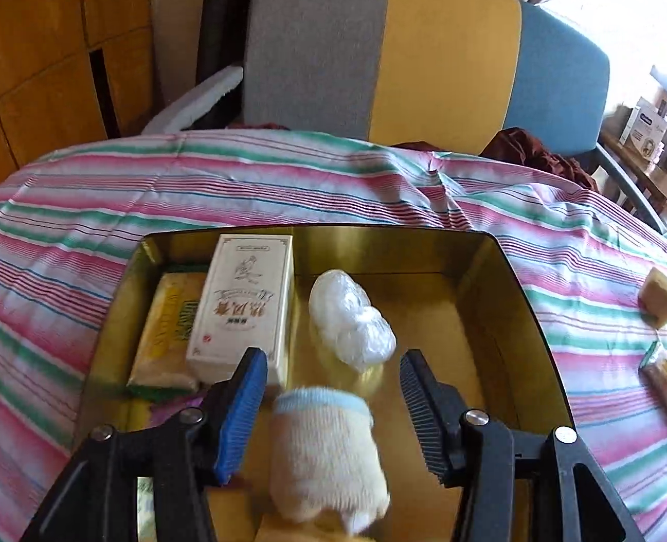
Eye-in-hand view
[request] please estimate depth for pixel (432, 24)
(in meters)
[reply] ~0.609 m
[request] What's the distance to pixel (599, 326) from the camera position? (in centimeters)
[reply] ~24.5 cm
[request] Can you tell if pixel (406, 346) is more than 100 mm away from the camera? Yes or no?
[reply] yes
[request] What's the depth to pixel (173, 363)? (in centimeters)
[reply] ~17.8 cm
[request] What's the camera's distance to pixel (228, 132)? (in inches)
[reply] ~15.0 in
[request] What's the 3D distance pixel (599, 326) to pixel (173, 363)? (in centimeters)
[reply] ~39.4 cm
